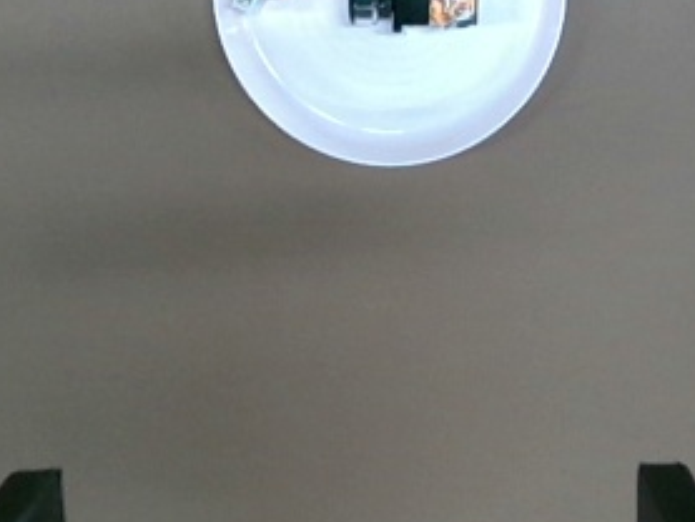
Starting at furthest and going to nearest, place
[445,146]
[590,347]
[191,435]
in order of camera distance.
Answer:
[191,435] > [590,347] > [445,146]

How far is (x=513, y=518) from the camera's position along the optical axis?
60.5 centimetres

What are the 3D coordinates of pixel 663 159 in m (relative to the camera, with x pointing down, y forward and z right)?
(-0.056, 0.524, 0.175)

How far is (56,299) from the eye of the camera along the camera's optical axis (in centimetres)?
58.5

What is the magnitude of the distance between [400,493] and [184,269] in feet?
0.614

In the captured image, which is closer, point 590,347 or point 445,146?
point 445,146

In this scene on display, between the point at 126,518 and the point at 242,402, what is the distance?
0.355 feet

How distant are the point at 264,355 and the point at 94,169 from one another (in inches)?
5.71

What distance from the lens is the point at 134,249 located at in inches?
22.44

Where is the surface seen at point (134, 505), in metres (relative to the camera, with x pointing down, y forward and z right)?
(0.147, 0.625, -0.129)

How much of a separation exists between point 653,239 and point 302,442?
0.239 meters

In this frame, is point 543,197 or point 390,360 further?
point 390,360

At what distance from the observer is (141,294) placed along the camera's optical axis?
57.9 cm

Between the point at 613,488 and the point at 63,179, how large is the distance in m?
0.369

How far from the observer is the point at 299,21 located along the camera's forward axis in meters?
0.515

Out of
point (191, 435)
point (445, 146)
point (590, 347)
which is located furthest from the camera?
point (191, 435)

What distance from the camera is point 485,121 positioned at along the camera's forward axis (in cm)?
51.6

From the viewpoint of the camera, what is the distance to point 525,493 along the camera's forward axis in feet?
1.965

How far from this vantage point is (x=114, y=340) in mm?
590

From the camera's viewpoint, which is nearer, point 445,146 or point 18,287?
point 445,146

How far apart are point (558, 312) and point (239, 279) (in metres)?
0.184

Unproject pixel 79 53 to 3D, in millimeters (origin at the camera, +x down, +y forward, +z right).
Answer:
(-115, 535, -148)

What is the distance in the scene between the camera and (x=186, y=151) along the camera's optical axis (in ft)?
1.797
